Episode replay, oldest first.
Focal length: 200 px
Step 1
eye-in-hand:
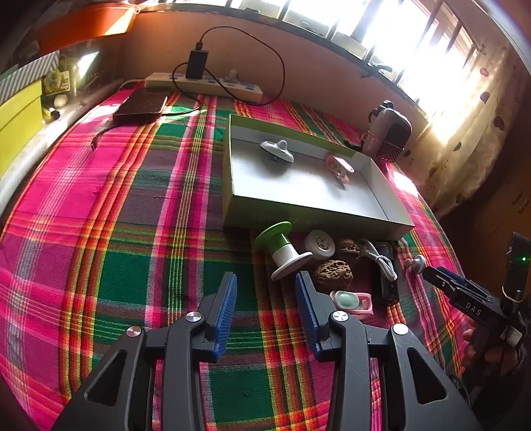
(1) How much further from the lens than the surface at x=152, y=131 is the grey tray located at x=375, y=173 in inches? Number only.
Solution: 3
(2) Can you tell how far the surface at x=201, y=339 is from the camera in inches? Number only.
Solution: 3
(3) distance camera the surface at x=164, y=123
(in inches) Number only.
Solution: 9
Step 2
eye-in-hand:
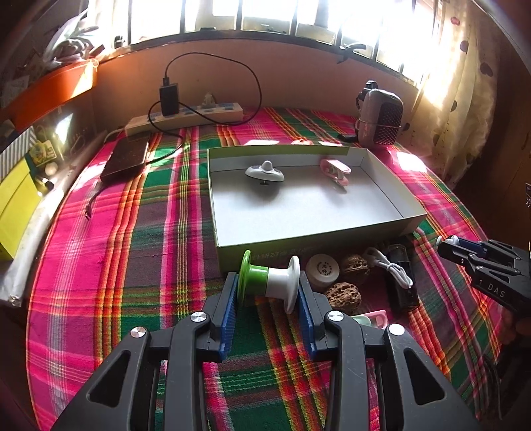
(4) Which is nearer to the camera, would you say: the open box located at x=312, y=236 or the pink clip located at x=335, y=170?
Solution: open box
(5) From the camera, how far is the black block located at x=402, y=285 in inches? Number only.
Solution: 5
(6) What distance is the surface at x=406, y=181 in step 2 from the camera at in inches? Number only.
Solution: 12
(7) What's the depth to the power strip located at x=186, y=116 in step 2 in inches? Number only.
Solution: 14
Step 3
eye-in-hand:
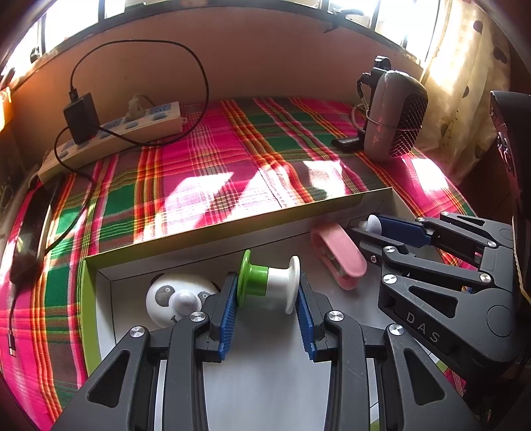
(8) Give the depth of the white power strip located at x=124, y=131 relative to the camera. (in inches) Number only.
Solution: 8
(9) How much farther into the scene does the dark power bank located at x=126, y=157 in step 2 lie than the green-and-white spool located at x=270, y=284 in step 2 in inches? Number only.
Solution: 6
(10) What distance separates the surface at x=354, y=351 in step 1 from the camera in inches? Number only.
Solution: 2
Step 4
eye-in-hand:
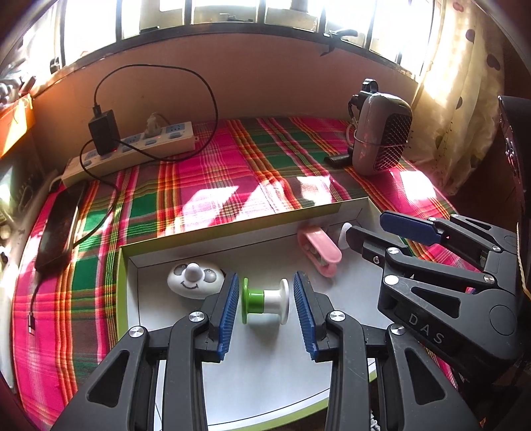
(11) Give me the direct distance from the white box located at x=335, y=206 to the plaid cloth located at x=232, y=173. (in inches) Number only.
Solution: 6
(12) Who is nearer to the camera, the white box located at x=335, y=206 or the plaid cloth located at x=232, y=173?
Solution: white box
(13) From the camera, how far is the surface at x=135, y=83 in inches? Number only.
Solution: 10
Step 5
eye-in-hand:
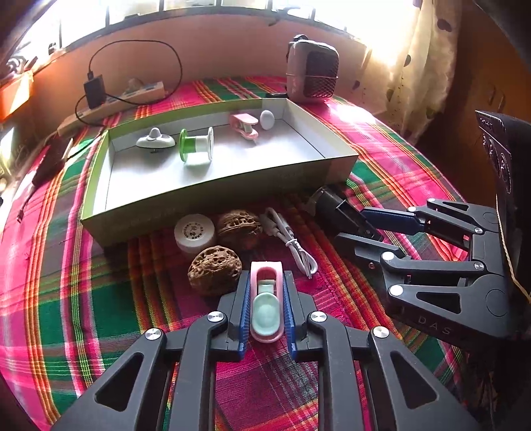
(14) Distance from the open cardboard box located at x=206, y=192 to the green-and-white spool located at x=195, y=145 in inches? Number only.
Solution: 3
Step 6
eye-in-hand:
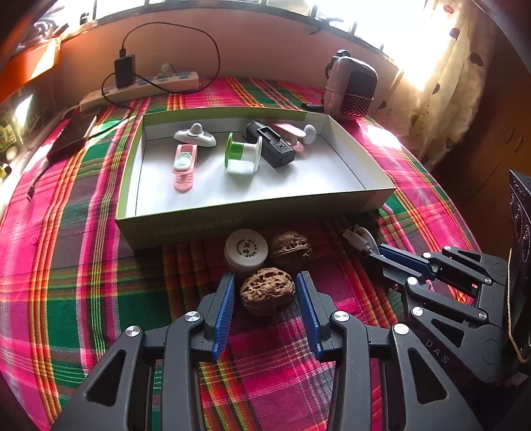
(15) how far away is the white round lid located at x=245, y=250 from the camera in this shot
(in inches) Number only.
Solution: 5
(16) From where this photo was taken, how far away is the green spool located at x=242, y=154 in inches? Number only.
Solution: 7
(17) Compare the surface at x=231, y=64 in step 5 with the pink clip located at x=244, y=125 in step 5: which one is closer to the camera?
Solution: pink clip located at x=244, y=125 in step 5
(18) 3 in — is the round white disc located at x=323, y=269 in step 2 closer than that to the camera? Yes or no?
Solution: no
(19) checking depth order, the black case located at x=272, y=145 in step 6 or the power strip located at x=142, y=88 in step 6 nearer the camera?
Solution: black case
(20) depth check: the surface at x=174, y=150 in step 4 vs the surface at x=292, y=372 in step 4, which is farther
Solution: surface at x=174, y=150 in step 4
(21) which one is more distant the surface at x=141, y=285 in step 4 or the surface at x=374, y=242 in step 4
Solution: surface at x=141, y=285 in step 4
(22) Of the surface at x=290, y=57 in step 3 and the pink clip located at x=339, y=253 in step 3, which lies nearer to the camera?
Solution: pink clip located at x=339, y=253 in step 3
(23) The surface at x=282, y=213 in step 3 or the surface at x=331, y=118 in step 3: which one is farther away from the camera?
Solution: surface at x=331, y=118 in step 3
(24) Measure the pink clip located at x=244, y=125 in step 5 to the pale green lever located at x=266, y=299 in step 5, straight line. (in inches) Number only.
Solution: 7
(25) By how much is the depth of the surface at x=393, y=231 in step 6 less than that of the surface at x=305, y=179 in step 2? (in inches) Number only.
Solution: 3
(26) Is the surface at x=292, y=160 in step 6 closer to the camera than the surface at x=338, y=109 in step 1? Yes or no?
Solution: yes
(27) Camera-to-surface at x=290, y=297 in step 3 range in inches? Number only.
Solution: 4
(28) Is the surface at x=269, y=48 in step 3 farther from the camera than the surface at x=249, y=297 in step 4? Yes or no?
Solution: yes
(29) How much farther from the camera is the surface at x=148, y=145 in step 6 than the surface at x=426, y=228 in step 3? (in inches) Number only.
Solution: 3
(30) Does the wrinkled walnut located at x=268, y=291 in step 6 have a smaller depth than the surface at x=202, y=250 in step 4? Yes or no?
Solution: yes
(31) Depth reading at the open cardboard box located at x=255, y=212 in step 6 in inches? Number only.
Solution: 5
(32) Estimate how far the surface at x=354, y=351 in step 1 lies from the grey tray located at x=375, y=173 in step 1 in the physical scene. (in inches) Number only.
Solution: 12
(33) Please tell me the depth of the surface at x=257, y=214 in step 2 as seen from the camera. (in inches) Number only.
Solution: 8
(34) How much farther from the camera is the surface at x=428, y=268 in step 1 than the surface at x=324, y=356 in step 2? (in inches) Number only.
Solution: 5
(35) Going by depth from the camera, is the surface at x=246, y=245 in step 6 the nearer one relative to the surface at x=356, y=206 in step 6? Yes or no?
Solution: yes
